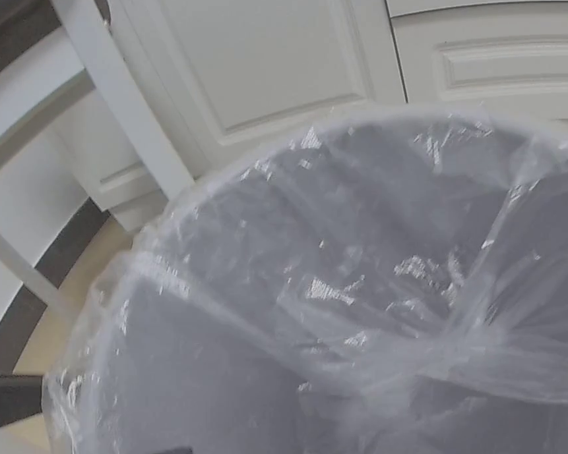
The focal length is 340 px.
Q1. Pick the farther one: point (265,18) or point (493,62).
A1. point (265,18)

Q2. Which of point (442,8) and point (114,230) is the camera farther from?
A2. point (114,230)

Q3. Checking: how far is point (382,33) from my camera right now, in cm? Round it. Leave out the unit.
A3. 47

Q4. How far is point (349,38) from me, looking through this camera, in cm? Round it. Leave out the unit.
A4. 49

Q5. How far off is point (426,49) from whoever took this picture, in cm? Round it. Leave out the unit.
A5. 46

